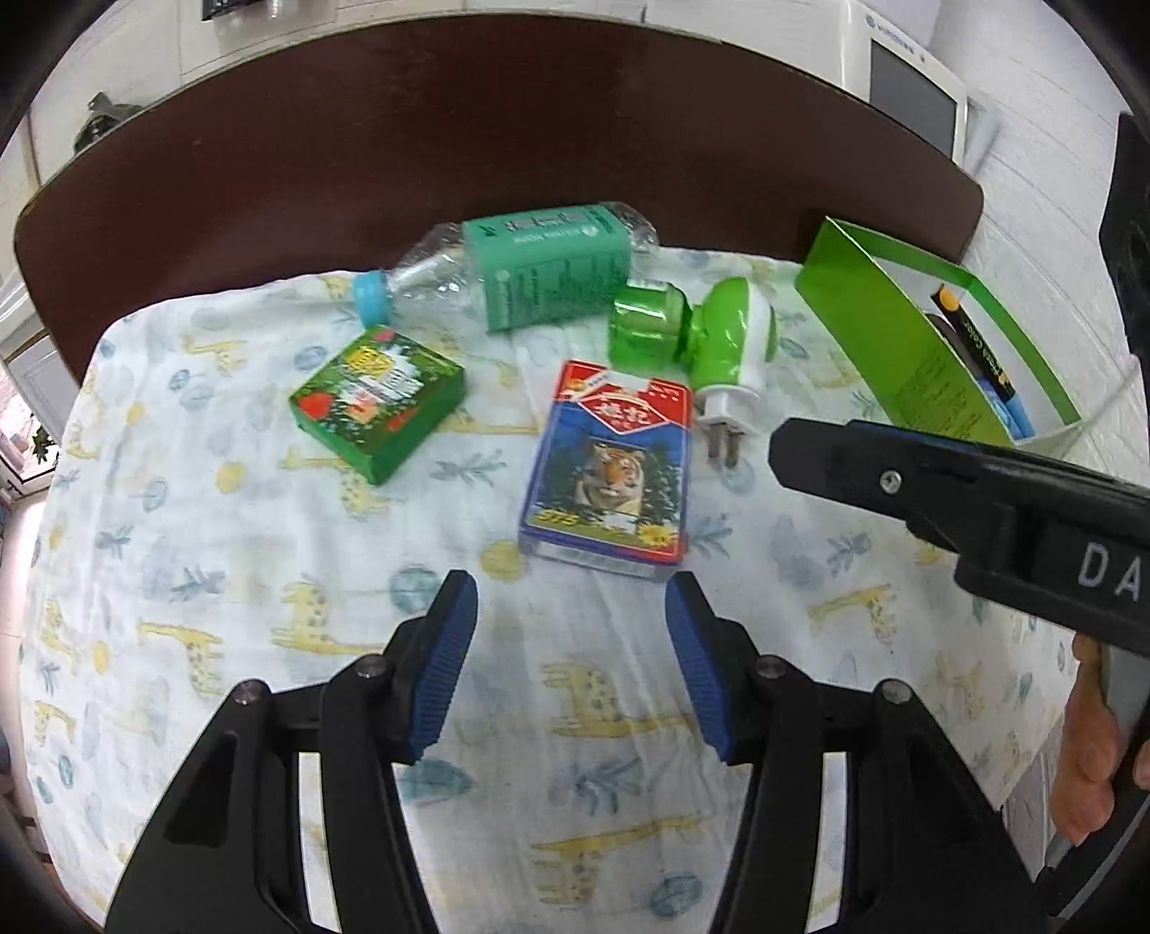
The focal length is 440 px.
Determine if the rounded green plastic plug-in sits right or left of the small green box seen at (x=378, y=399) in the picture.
Right.
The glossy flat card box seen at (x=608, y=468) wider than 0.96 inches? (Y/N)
Y.
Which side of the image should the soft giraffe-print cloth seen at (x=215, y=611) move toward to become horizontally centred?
Right.
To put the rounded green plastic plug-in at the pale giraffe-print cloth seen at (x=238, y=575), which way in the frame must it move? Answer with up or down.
Down.
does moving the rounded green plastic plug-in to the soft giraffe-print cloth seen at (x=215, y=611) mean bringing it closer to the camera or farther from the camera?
Closer.
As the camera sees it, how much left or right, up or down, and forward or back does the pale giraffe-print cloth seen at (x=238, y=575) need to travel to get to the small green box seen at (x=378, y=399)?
2.1 inches to the right, then 2.8 inches up, then 1.3 inches forward.
